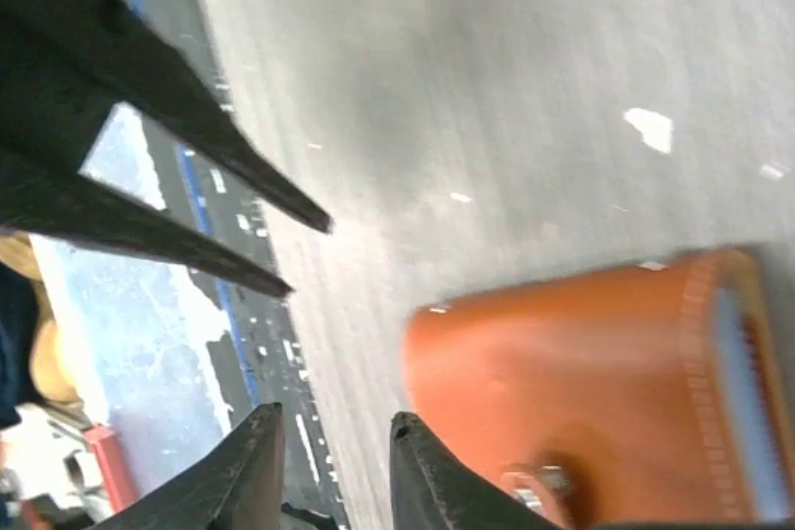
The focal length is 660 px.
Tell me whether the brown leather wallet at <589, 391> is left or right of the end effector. The brown leather wallet at <589, 391>? right.
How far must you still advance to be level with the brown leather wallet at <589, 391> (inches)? 0.4 inches or so.
